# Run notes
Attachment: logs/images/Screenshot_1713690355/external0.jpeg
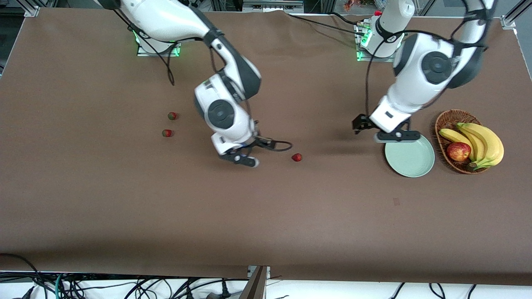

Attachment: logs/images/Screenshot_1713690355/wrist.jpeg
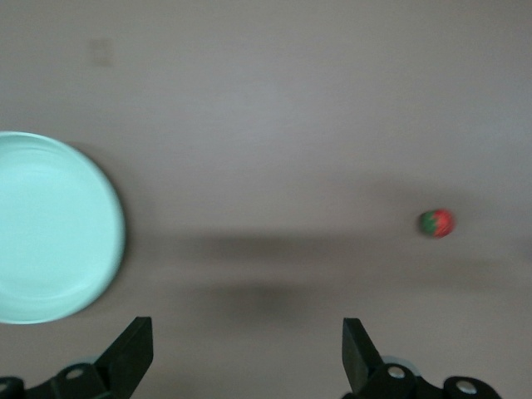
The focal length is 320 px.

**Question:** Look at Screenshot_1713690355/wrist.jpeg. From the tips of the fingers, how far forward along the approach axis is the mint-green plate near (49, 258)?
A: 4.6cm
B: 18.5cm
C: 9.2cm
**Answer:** B

